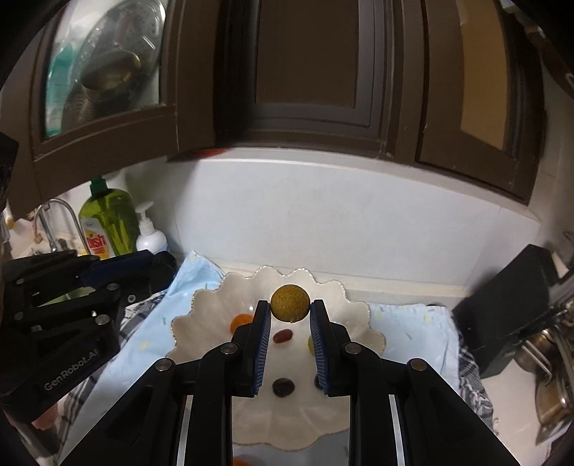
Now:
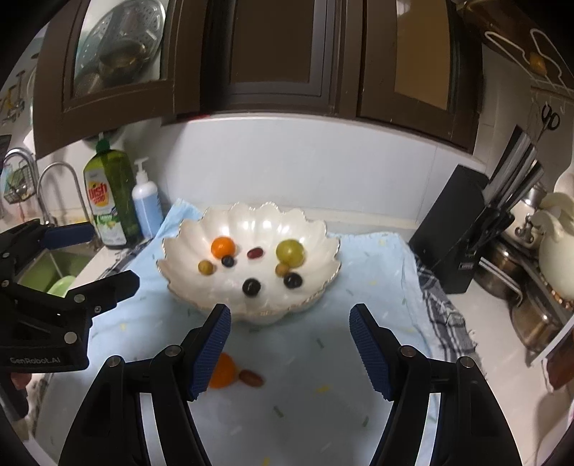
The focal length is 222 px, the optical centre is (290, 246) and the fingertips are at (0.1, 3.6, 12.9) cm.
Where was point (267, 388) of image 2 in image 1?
out of view
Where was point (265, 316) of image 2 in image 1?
[295, 438]
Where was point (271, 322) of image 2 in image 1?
[301, 447]
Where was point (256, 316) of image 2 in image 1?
[285, 437]
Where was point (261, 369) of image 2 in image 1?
out of view
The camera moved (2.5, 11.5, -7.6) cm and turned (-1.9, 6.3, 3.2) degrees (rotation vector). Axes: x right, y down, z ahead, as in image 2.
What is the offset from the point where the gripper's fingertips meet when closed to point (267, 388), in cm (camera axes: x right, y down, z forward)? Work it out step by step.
Same point in image 1: out of view, so can't triangulate
Depth: about 21.3 cm
Right of the camera: about -2.6 cm
Down from the camera: about 16.0 cm
From the fingertips = (right, down, depth) - fingertips = (-2.6, 16.0, 21.3) - (0.1, 3.6, 12.9) = (-2.7, 12.4, 8.4) cm
Between the fingers? no
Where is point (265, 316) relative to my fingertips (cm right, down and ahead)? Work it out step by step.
Same point in image 1: (295, 438)
Lens distortion: too large to triangulate
Depth: about 22.8 cm
Right of the camera: about -2.6 cm
Down from the camera: about 7.5 cm
From the fingertips = (right, down, depth) - fingertips = (-2.6, 7.5, 22.8) - (0.1, 3.6, 12.9) = (-2.7, 3.9, 9.9) cm
Between the fingers? no
